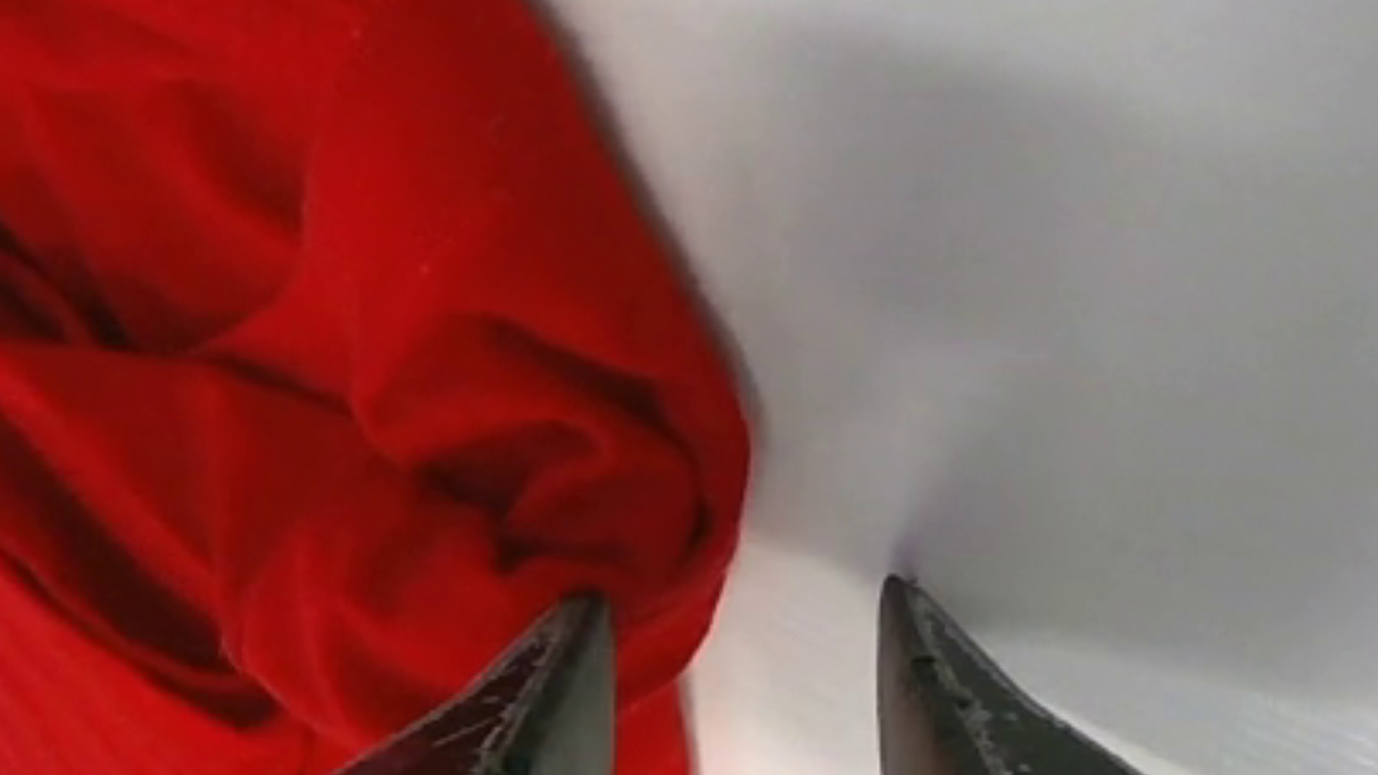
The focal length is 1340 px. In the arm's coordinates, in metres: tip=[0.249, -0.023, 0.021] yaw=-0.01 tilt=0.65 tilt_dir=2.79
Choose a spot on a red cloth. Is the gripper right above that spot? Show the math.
Red cloth: pixel (192, 319)
Going straight down, the gripper lands at: (794, 566)
Error right in the picture ~ -0.099 m
Error up in the picture ~ 0.000 m
Picture right, in the arm's axes = (cos(yaw), sin(yaw)) = (cos(-0.01), sin(-0.01)) = (1.000, -0.010)
Picture up, in the arm's axes = (-sin(yaw), cos(yaw)) = (0.010, 1.000)
Move = error right * picture right + error up * picture up = -0.099 * (1.000, -0.010) + 0.000 * (0.010, 1.000) = (-0.099, 0.001) m
Target = tip + move = (0.249, -0.023) + (-0.099, 0.001) = (0.150, -0.022) m
Length of the move = sqrt((-0.099)**2 + 0.001**2) = 0.099 m
Lined up (within 0.02 m)? 0.099 >= 0.02, so no
